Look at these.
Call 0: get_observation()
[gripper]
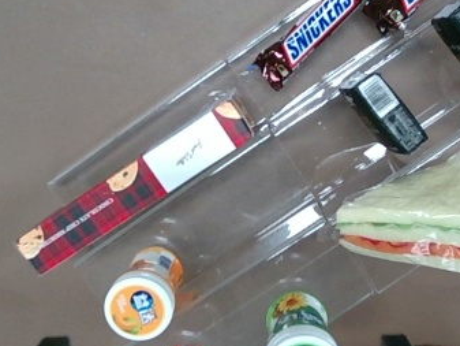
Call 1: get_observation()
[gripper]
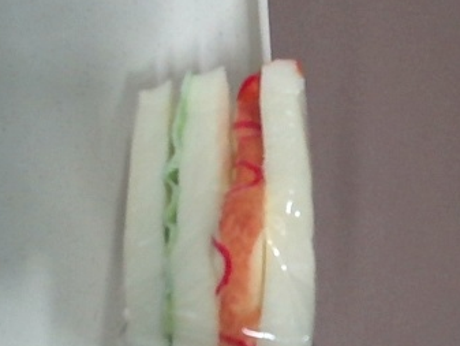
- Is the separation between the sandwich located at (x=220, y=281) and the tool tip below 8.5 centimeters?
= yes
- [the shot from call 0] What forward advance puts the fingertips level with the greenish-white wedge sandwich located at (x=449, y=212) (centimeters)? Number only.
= 20.3
